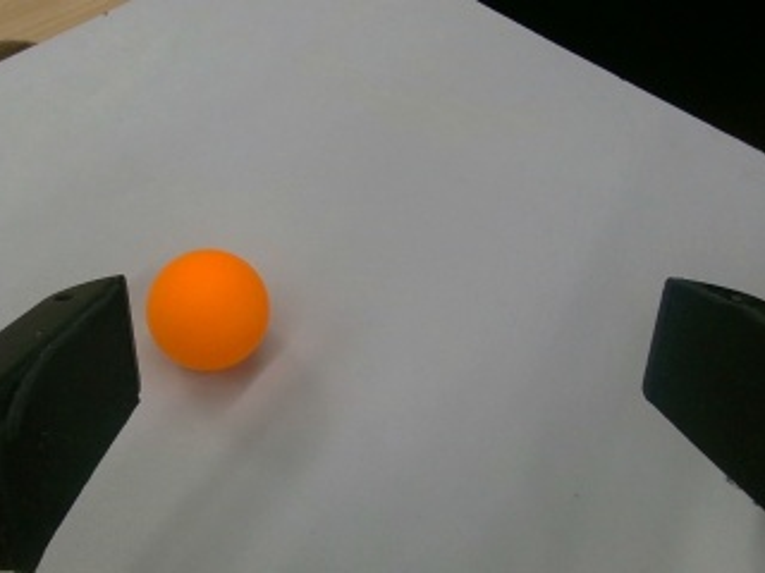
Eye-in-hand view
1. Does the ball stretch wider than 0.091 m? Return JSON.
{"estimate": false}
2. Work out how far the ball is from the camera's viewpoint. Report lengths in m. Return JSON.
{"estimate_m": 0.160}
